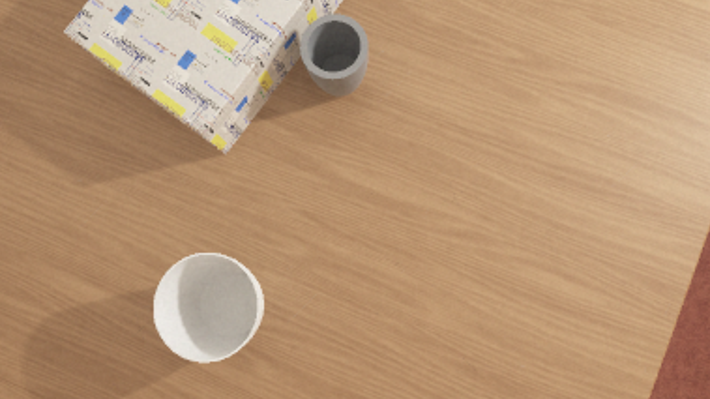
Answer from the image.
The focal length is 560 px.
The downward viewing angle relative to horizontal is 80 degrees.
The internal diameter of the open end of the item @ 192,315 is 2.6 inches.
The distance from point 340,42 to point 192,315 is 8.7 inches.
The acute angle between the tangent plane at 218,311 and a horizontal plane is 0 degrees.
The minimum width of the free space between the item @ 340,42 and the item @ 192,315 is 5.2 inches.
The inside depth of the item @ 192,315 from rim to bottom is 2.2 inches.
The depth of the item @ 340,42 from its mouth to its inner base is 1.7 inches.
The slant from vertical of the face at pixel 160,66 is 90 degrees.
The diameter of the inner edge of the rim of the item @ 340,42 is 1.4 inches.
